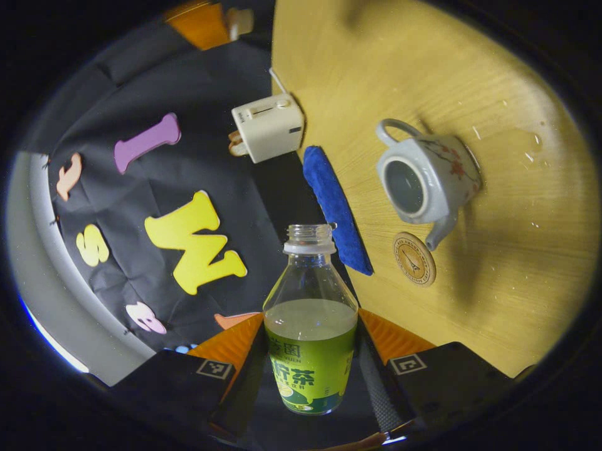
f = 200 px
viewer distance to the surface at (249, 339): 9.1 cm.
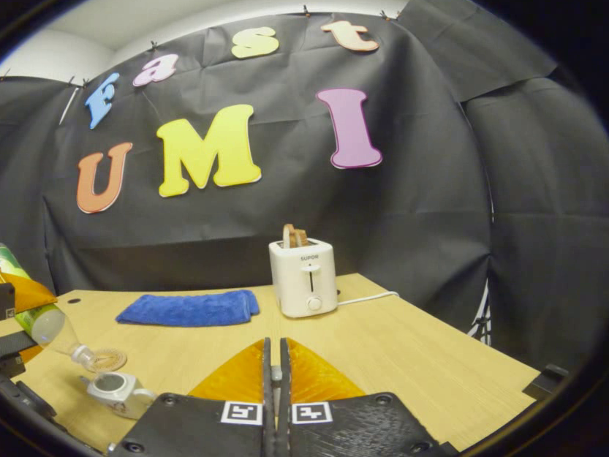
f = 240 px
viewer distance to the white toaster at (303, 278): 47.2 cm.
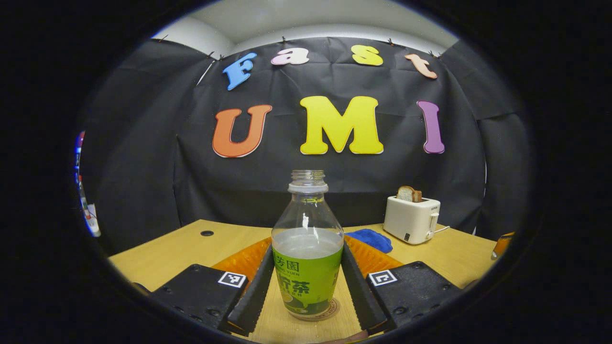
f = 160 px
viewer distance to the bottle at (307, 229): 9.9 cm.
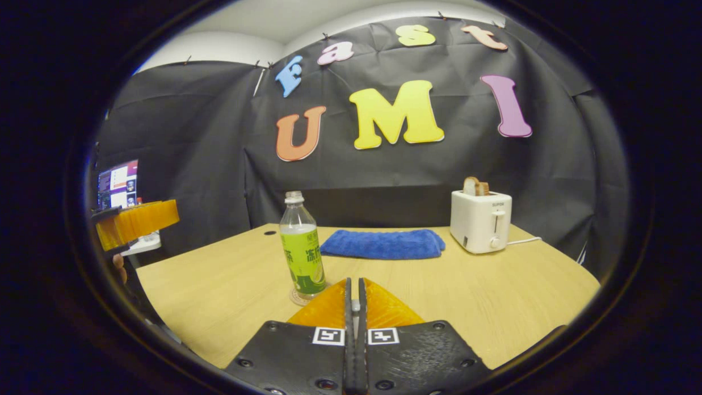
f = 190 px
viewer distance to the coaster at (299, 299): 28.5 cm.
